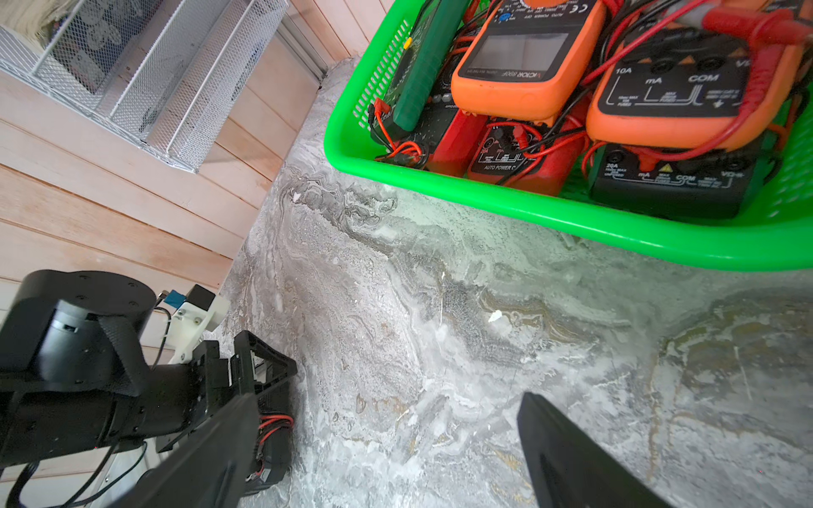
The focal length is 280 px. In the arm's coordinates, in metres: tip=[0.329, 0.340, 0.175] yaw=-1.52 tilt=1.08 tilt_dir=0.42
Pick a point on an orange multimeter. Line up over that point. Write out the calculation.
Orange multimeter: pixel (521, 69)
Spot straight below the gripper: (513, 416)
Error right in the image ≈ 0.068 m
Error up in the image ≈ 0.191 m
Image right, in the arm's axes = (cos(yaw), sin(yaw)) = (cos(-1.52), sin(-1.52)) = (0.051, -0.999)
Image up, in the arm's axes = (-sin(yaw), cos(yaw)) = (0.999, 0.051)
Move = error right × image right + error up × image up = 0.068 × (0.051, -0.999) + 0.191 × (0.999, 0.051) = (0.194, -0.058) m
Target = tip + move = (0.329, 0.340) + (0.194, -0.058) = (0.523, 0.282) m
Distance to move = √(0.194² + (-0.058)²) = 0.202 m
Lined up before the move (within 0.02 m)? 0.202 ≥ 0.02, so no
